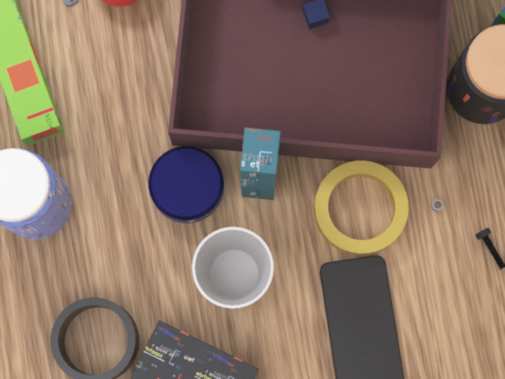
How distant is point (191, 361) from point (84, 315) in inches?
6.07

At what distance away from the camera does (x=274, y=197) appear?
141.6 cm

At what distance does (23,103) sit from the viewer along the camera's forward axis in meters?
1.394

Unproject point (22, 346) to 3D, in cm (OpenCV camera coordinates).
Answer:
(-26.0, 17.7, 139.1)

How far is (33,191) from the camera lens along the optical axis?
1.267m

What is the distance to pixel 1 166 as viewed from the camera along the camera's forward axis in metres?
1.271

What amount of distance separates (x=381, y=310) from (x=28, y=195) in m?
0.416

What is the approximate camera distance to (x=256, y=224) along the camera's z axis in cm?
141.2

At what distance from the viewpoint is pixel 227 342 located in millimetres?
1391

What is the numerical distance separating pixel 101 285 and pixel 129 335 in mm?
85

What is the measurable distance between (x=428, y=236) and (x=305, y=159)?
0.165 meters

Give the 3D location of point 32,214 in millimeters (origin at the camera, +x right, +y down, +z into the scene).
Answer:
(-226, 26, 1267)

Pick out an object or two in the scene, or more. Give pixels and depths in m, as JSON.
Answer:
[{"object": "box", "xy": [259, 163], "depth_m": 1.241}]

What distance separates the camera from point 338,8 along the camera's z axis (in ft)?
4.750

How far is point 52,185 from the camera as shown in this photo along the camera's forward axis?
1286 mm
